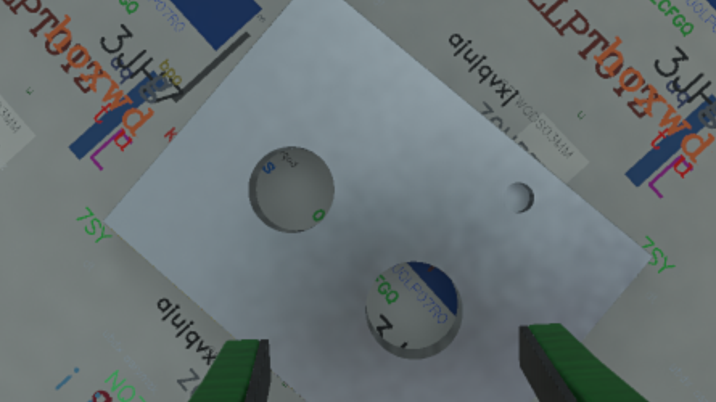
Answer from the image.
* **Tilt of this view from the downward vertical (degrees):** 2 degrees
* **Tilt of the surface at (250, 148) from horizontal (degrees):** 0 degrees
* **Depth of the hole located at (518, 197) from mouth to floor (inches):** 0.3 inches
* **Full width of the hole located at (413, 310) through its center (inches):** 1.4 inches
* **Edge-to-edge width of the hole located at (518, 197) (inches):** 0.4 inches
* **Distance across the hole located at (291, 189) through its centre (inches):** 1.3 inches
